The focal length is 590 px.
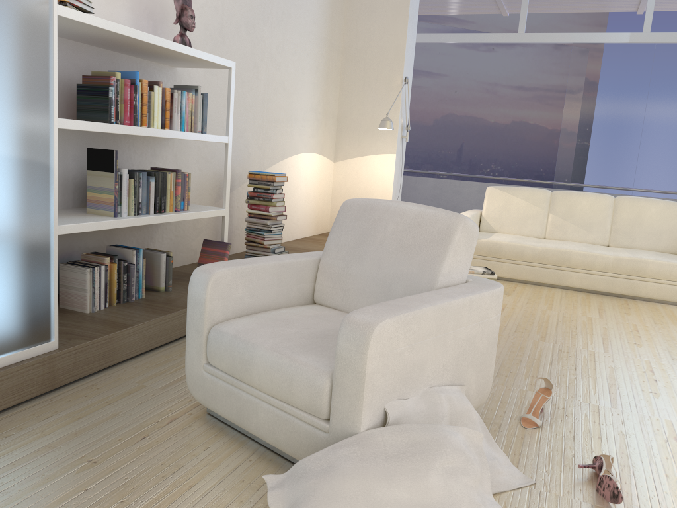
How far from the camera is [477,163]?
45.0ft

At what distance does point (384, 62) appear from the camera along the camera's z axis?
6.18 meters

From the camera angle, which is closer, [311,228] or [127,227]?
[127,227]

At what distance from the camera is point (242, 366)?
6.72 feet

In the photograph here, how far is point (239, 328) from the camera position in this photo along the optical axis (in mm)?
2150

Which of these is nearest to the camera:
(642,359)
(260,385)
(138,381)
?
(260,385)

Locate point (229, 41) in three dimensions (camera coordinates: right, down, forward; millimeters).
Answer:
(-818, -1589, 4384)

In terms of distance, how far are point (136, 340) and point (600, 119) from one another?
7.06 meters

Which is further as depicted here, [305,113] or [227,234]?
[305,113]

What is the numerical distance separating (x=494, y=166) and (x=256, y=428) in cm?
1275

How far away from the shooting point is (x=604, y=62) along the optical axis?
304 inches

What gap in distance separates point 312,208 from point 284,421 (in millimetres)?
4358

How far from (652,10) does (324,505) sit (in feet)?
26.4

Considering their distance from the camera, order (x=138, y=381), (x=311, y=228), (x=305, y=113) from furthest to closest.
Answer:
1. (x=311, y=228)
2. (x=305, y=113)
3. (x=138, y=381)

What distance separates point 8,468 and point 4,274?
695 millimetres

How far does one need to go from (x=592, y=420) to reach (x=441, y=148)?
11378 mm

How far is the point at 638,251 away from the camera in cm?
528

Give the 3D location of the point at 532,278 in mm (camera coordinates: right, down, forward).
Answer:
(1767, 220, 5340)

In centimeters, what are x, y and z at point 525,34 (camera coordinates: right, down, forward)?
(256, -299, 801)

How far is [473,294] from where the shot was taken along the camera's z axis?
82.9 inches

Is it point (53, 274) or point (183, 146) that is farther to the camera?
point (183, 146)

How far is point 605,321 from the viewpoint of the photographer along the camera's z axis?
4211mm

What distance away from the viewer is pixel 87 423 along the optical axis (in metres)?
2.13
